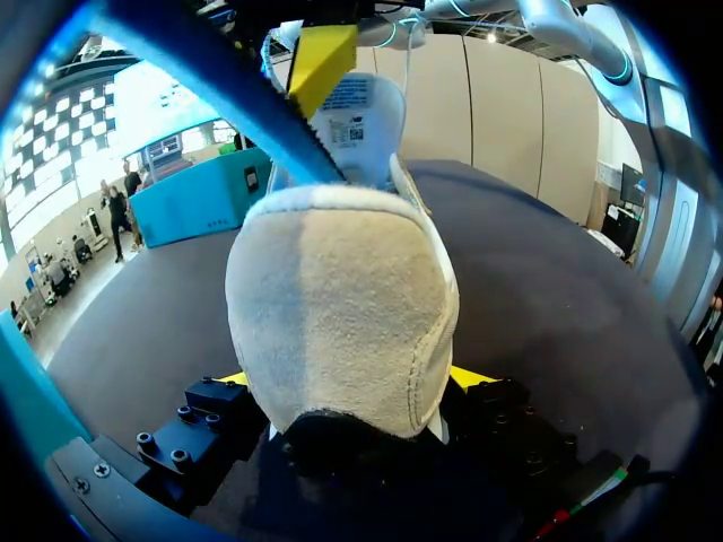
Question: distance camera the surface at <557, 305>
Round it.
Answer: approx. 16 cm

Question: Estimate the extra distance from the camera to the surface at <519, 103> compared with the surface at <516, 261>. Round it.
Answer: approx. 115 cm

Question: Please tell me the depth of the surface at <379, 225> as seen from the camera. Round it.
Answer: approx. 5 cm

